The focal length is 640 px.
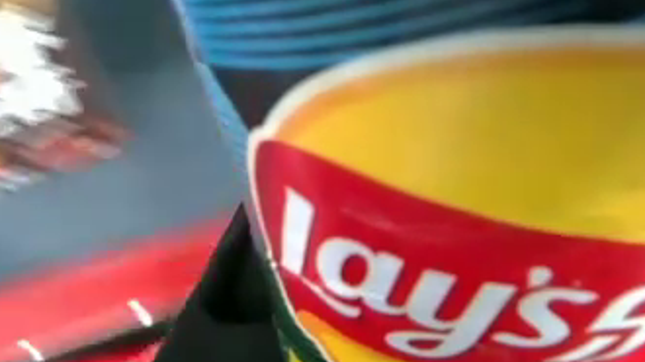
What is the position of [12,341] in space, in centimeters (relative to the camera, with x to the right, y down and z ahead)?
(-17.3, 8.9, 39.0)

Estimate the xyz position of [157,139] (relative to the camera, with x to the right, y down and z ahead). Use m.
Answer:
(-0.102, -0.026, 0.415)

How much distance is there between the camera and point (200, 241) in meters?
0.389

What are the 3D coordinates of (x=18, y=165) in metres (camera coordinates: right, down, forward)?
(-0.173, -0.010, 0.391)

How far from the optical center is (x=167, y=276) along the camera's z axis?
1.304ft

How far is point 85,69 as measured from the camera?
1.177 feet

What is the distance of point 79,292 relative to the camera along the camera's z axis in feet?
1.269

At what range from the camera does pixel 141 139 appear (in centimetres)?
41.6

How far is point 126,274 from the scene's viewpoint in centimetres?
39.0

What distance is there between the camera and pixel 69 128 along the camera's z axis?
386 millimetres

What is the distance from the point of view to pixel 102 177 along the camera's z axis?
403 mm

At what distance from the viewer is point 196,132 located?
41.7 cm
